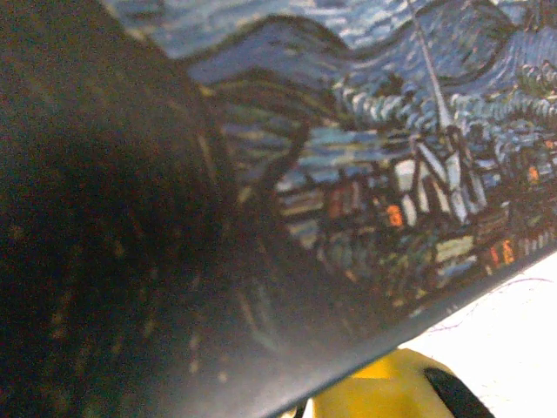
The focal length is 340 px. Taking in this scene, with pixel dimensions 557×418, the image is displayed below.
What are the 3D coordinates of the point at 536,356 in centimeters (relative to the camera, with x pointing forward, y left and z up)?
(18.8, -14.3, -8.2)

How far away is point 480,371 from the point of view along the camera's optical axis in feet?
0.54

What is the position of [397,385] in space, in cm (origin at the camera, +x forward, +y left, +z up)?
(6.0, -2.1, -3.1)

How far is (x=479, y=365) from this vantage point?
16.3 centimetres

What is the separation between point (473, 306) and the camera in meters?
0.17

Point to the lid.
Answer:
(392, 174)

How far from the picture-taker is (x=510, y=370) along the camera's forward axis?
17.5cm

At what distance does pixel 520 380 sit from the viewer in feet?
0.58

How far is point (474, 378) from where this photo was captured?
6.32 inches

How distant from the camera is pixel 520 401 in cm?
17.5

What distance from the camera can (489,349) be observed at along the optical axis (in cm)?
16.9

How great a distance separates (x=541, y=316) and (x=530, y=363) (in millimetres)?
30

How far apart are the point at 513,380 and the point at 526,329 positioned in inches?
1.17

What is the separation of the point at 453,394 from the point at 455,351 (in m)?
0.12
